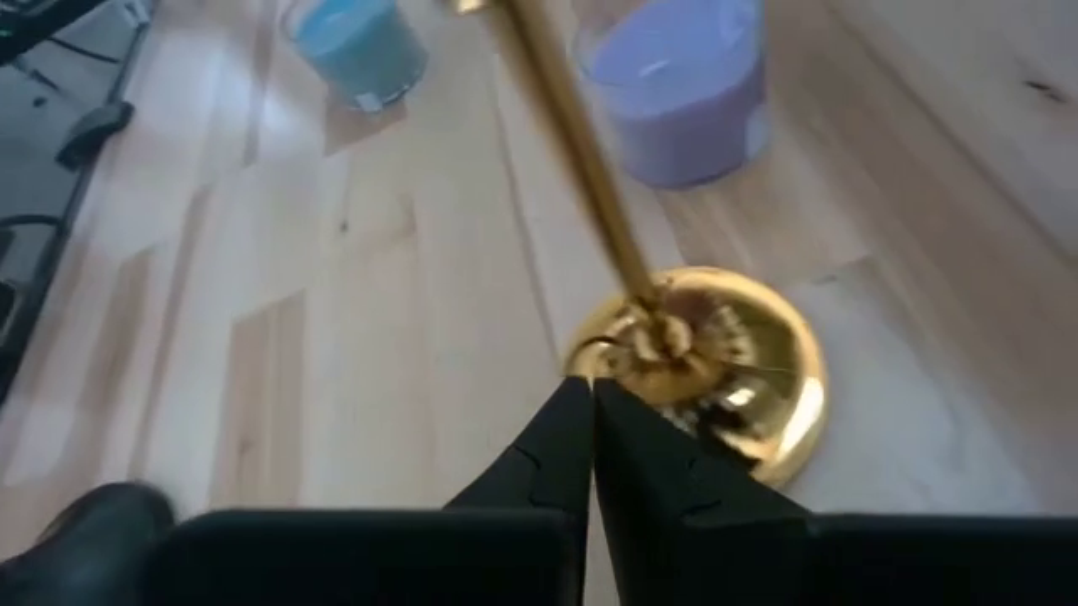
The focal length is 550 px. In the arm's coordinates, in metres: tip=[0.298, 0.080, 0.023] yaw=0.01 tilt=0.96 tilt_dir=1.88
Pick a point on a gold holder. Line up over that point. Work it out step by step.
Gold holder: at (701, 339)
Spot straight below the gripper: (637, 447)
Offset right in the picture ~ 0.021 m
Offset up in the picture ~ 0.019 m
Picture right, in the arm's axes = (cos(yaw), sin(yaw)) = (cos(0.01), sin(0.01)) = (1.000, 0.010)
Picture up, in the arm's axes = (-sin(yaw), cos(yaw)) = (-0.010, 1.000)
Move = offset right * picture right + offset up * picture up = 0.021 * (1.000, 0.010) + 0.019 * (-0.010, 1.000) = (0.021, 0.019) m
New position = tip + move = (0.298, 0.080) + (0.021, 0.019) = (0.319, 0.099) m
Length of the move = sqrt(0.021**2 + 0.019**2) = 0.028 m
Already lined up (within 0.02 m)? 0.028 >= 0.02, so no
